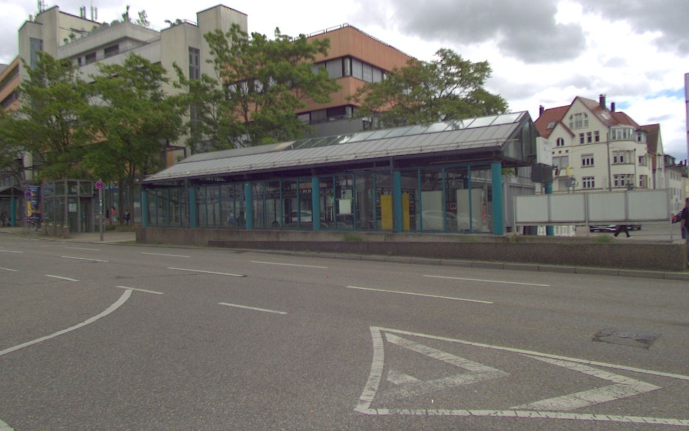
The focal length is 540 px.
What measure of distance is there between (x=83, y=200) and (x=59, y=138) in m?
9.00

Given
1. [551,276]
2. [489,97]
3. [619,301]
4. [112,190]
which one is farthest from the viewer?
[112,190]

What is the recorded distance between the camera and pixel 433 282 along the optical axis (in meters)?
11.2

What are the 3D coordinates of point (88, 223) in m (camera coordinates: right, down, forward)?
(-17.31, 0.51, 36.18)

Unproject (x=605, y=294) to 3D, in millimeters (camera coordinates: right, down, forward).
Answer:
(4588, 1336, 9743)

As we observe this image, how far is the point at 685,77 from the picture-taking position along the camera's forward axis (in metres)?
14.0

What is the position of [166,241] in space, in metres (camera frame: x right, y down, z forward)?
(-8.34, 1.19, 25.29)

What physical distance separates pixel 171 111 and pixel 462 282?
31005 millimetres

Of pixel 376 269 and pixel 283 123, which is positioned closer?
pixel 376 269

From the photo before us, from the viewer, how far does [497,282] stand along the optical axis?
451 inches

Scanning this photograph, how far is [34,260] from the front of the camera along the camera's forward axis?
47.2 feet

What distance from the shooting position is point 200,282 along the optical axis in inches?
407

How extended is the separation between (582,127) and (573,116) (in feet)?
6.61

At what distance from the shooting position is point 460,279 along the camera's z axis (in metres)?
11.8

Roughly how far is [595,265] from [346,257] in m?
7.61

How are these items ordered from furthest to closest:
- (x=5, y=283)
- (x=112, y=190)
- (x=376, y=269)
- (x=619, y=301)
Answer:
(x=112, y=190) > (x=376, y=269) > (x=5, y=283) > (x=619, y=301)

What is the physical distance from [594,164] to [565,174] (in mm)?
4122

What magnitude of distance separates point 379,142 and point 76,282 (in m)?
13.8

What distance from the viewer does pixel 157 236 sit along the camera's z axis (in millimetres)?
25991

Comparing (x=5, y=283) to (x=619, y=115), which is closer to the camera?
(x=5, y=283)

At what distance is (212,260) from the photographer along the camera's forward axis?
51.5 feet

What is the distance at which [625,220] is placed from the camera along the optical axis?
15.4m

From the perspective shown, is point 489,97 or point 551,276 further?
point 489,97
